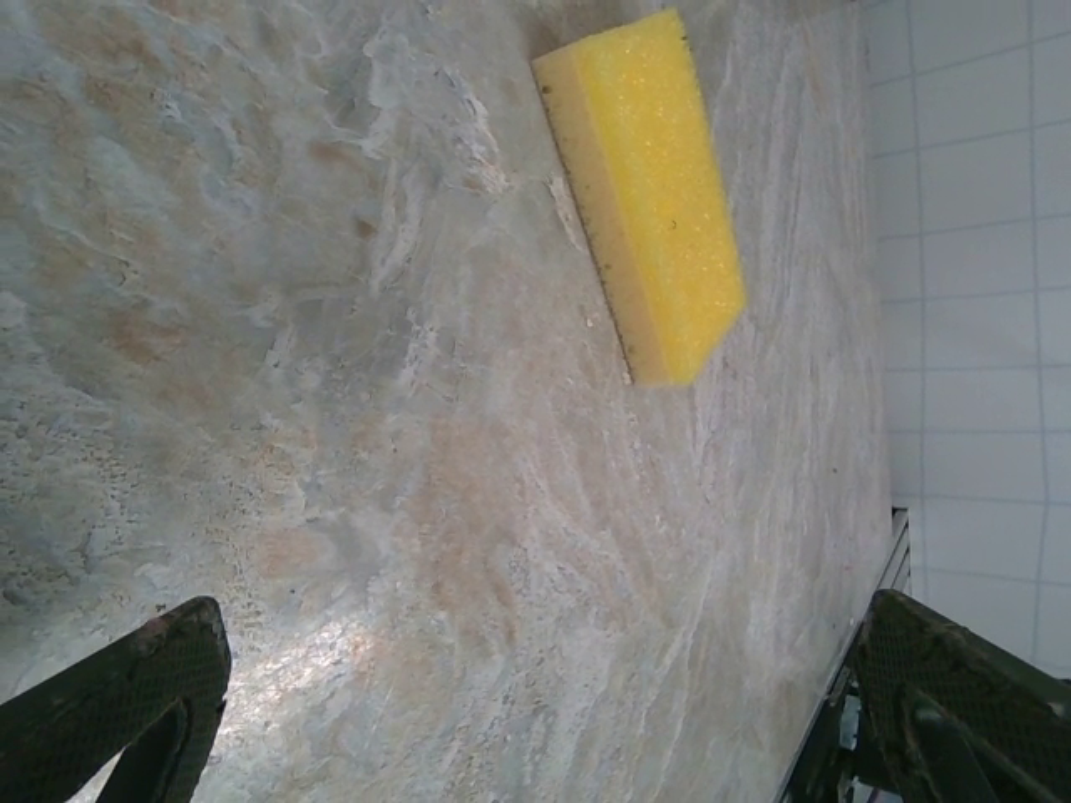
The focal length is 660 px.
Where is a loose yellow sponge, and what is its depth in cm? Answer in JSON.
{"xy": [643, 193], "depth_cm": 20.5}
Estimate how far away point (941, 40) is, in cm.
58.7
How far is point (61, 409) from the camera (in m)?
0.102
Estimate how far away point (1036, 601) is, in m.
0.645
